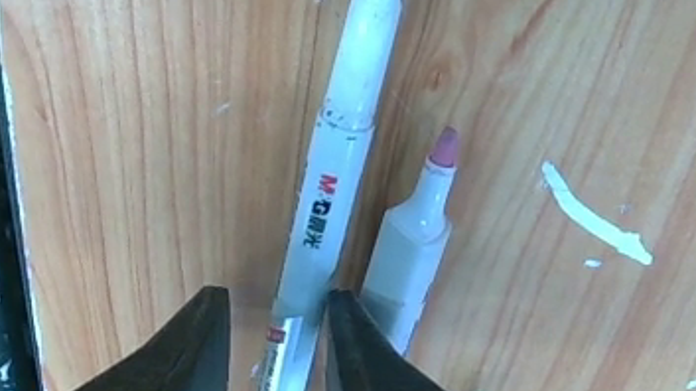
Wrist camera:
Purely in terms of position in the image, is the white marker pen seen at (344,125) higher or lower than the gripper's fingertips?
higher
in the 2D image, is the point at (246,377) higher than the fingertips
no
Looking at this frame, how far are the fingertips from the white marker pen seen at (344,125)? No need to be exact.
4 cm
